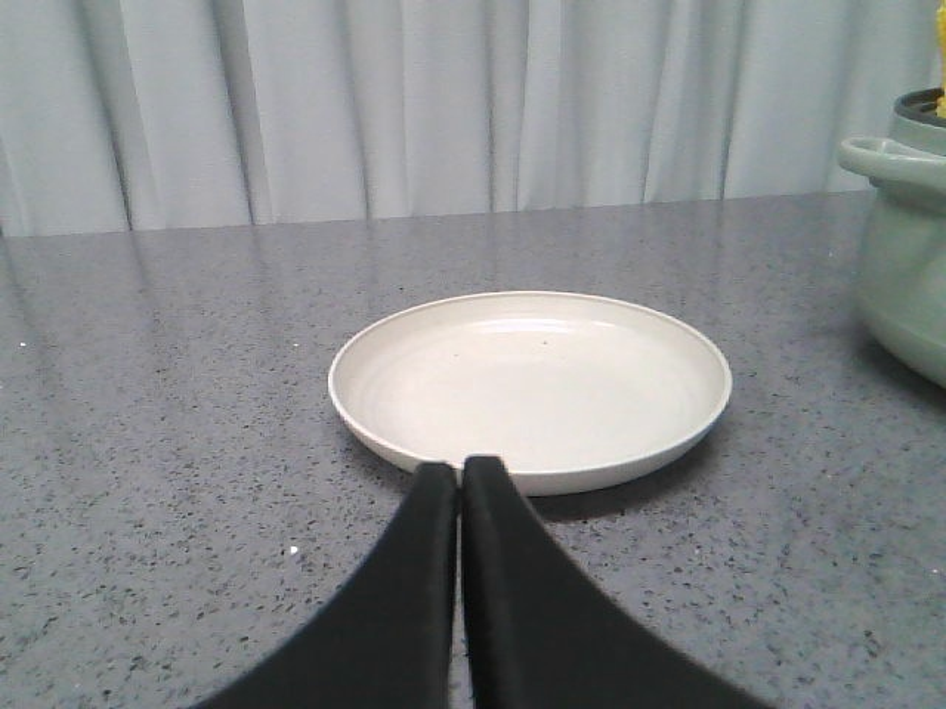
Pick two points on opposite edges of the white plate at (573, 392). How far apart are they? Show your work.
True size ≈ 18.5 cm
Opposite edges: (330, 392), (729, 392)
Size in pixels = 729 - 330 = 399 px
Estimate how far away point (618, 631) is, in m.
0.071
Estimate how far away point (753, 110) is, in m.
0.741
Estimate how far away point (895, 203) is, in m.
0.362
